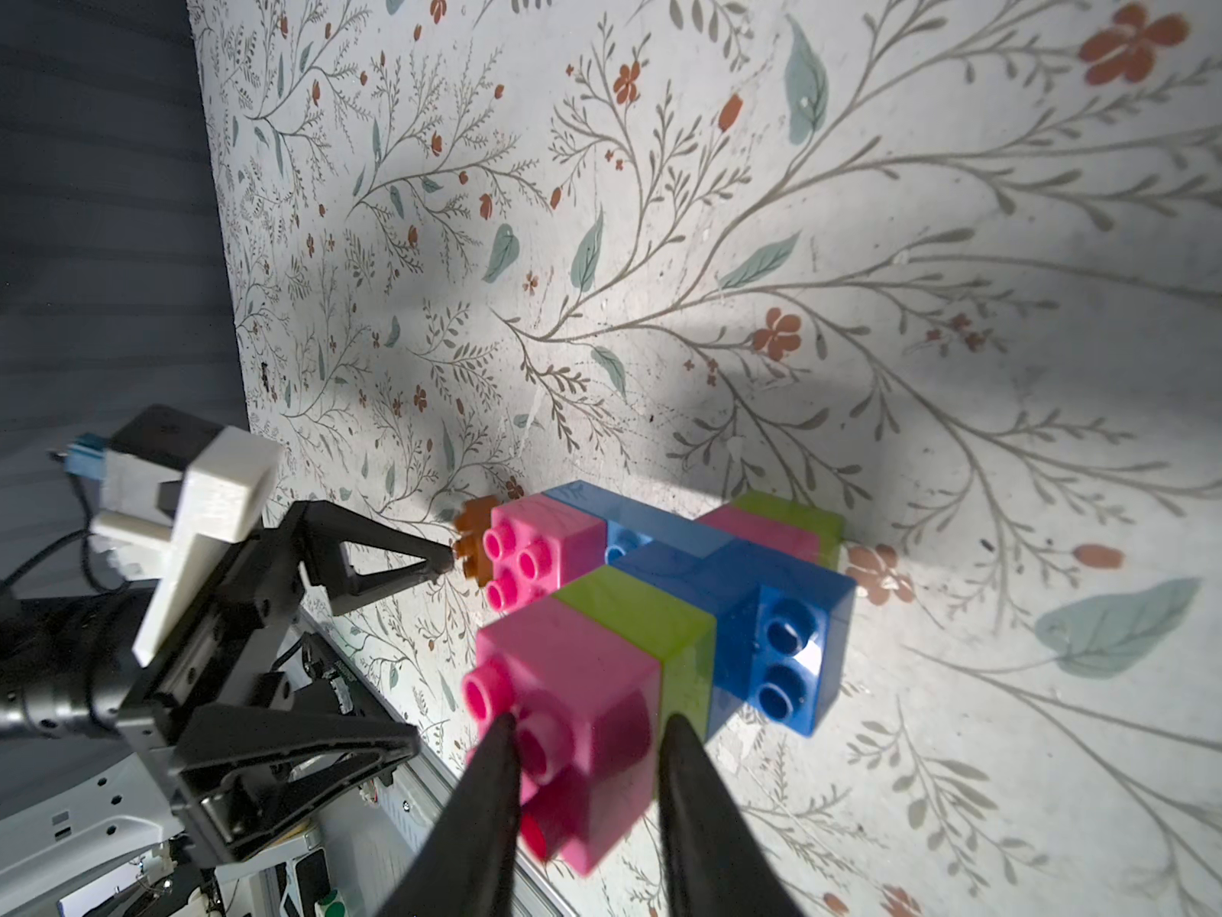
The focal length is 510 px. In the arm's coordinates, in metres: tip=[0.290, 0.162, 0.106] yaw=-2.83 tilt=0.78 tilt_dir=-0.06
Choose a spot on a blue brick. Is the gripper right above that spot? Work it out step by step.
Blue brick: at (642, 523)
Spot straight below the gripper: (601, 741)
Error right in the image: about -0.032 m, ignoring height (the point only appears right of the landing spot because of the viewpoint)
Error up in the image: about 0.020 m
Image right, in the arm's axes = (cos(yaw), sin(yaw)) = (cos(-2.83), sin(-2.83)) = (-0.952, -0.307)
Image up, in the arm's axes = (-sin(yaw), cos(yaw)) = (0.307, -0.952)
Move = error right * image right + error up * image up = -0.032 * (-0.952, -0.307) + 0.020 * (0.307, -0.952) = (0.037, -0.009) m
Target = tip + move = (0.290, 0.162) + (0.037, -0.009) = (0.327, 0.153) m
Distance to move = sqrt(0.037^2 + (-0.009)^2) = 0.038 m
Lined up (within 0.02 m)? 0.038 >= 0.02, so no
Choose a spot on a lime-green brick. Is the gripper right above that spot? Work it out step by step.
Lime-green brick: at (642, 613)
Spot straight below the gripper: (601, 741)
Error right in the image: about -0.004 m
Error up in the image: about 0.016 m
Image right, in the arm's axes = (cos(yaw), sin(yaw)) = (cos(-2.83), sin(-2.83)) = (-0.952, -0.307)
Image up, in the arm's axes = (-sin(yaw), cos(yaw)) = (0.307, -0.952)
Move = error right * image right + error up * image up = -0.004 * (-0.952, -0.307) + 0.016 * (0.307, -0.952) = (0.009, -0.014) m
Target = tip + move = (0.290, 0.162) + (0.009, -0.014) = (0.299, 0.148) m
Distance to move = sqrt(0.009^2 + (-0.014)^2) = 0.017 m
Lined up (within 0.02 m)? 0.017 < 0.02, so yes
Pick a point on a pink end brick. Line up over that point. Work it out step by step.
Pink end brick: at (560, 670)
Spot straight below the gripper: (601, 741)
Error right in the image: about -0.004 m
Error up in the image: about 0.015 m
Image right, in the arm's axes = (cos(yaw), sin(yaw)) = (cos(-2.83), sin(-2.83)) = (-0.952, -0.307)
Image up, in the arm's axes = (-sin(yaw), cos(yaw)) = (0.307, -0.952)
Move = error right * image right + error up * image up = -0.004 * (-0.952, -0.307) + 0.015 * (0.307, -0.952) = (0.008, -0.013) m
Target = tip + move = (0.290, 0.162) + (0.008, -0.013) = (0.298, 0.149) m
Distance to move = sqrt(0.008^2 + (-0.013)^2) = 0.015 m
Lined up to begin with (within 0.02 m)? 0.015 < 0.02, so yes
